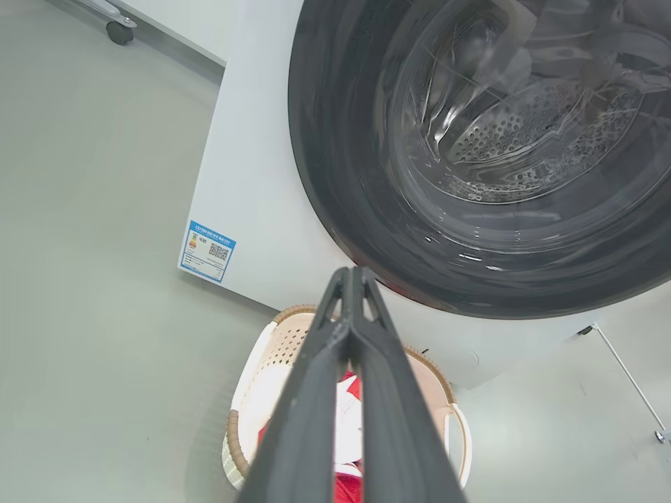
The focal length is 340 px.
Prompt: Need the camera-distance difference: the spot at (x=567, y=323) minus the spot at (x=516, y=50). [m] Round it.
Response: 0.17

Prompt: Say how far the spot at (x=107, y=443) is from the spot at (x=567, y=323). [m] Round it.
Response: 0.64

Prompt: I'd like to know the distance between the spot at (x=472, y=335) and the spot at (x=516, y=50). [m] Round it.
Response: 0.40

Prompt: Which one's nearer, the spot at (x=238, y=222) or the spot at (x=472, y=335)?
Response: spot at (x=238, y=222)

Prompt: Could you check if the spot at (x=504, y=216) is closer to the camera than 1 metre? Yes or no?
Response: yes

Prompt: Along the viewing direction, how far away is the spot at (x=107, y=443)? [m] Round it.
Response: 0.39

Prompt: The spot at (x=556, y=95) to the spot at (x=238, y=222), how far? [m] Round it.
Response: 0.40

Prompt: camera to the spot at (x=556, y=95) distance pls
[m] Round it.
Response: 0.34

